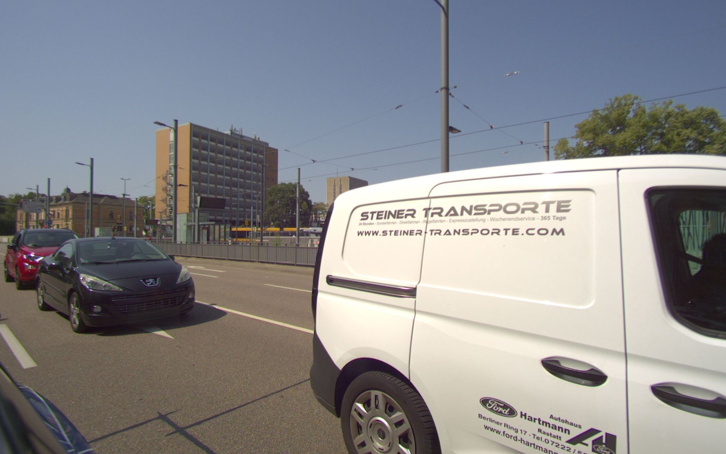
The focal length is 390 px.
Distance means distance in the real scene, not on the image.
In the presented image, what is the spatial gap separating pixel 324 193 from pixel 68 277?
17.2 ft

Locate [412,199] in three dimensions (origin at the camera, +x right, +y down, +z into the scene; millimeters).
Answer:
(283, -156, 2227)

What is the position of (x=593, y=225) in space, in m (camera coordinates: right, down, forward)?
(0.92, 0.00, 1.55)

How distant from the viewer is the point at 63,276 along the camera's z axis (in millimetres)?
5978

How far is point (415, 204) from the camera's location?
2.10m

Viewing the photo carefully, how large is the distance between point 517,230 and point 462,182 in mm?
367

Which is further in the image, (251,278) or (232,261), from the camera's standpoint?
(232,261)

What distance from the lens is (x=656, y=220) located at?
4.67 feet

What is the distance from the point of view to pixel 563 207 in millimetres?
1630

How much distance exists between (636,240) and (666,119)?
0.46 metres

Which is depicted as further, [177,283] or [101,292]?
[177,283]

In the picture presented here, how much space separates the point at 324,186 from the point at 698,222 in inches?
74.9

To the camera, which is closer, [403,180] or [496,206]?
[496,206]

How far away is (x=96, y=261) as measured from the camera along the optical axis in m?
7.19

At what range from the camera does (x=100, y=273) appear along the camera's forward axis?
561 cm

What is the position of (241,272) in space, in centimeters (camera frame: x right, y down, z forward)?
(-513, 188, 1623)

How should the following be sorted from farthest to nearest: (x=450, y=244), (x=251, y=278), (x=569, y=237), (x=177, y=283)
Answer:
(x=251, y=278), (x=177, y=283), (x=450, y=244), (x=569, y=237)

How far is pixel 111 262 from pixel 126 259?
26cm

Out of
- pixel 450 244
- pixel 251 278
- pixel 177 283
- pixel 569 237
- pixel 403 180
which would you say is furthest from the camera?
pixel 251 278

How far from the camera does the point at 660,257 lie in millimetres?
1349

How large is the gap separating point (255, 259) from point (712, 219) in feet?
60.1

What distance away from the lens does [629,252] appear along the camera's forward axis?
58.1 inches

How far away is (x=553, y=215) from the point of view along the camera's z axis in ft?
5.40
